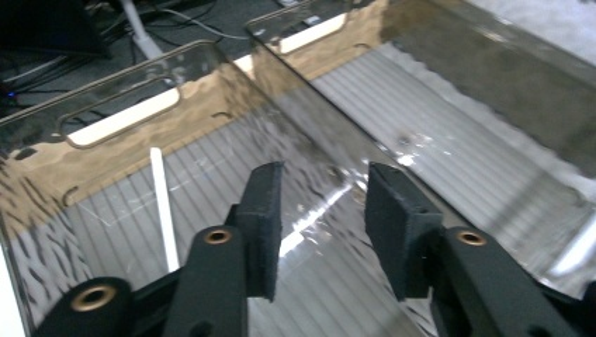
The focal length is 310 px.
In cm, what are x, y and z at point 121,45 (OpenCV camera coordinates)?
(-81.3, -56.8, 139.5)

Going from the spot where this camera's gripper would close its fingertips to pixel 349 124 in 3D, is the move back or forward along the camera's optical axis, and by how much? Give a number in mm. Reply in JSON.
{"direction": "forward", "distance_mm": 73}

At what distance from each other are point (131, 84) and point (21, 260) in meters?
0.126

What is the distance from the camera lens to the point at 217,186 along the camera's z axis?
241 millimetres

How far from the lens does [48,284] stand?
0.149 metres

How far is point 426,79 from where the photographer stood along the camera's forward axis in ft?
1.025

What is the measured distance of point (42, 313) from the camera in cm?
13.2

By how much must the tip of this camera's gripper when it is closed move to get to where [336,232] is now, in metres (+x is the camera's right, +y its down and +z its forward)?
(0.018, 0.038, 0.105)

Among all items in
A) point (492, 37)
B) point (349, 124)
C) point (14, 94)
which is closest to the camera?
point (349, 124)

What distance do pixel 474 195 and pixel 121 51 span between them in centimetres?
157.2

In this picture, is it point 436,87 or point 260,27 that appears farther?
point 436,87

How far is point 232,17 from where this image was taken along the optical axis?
1509 mm

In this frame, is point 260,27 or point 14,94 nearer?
point 260,27

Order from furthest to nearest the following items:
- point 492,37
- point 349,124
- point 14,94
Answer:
1. point 14,94
2. point 492,37
3. point 349,124

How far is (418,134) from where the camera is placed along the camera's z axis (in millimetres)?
276

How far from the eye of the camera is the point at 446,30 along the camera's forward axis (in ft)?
0.905

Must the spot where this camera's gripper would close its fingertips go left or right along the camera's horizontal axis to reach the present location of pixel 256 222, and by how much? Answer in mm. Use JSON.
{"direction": "left", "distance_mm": 20}

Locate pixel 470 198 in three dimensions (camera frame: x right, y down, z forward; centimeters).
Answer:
(13.7, 2.4, 24.1)

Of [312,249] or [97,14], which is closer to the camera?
[312,249]

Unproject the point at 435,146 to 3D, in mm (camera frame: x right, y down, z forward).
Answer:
(121, -19, 268)

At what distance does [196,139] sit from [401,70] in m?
0.220

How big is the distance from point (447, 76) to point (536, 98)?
0.079 metres

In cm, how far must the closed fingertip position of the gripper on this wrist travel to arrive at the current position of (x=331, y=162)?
5.9

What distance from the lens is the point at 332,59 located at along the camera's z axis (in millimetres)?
322

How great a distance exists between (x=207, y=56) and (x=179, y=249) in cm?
14.4

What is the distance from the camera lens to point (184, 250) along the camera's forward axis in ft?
0.702
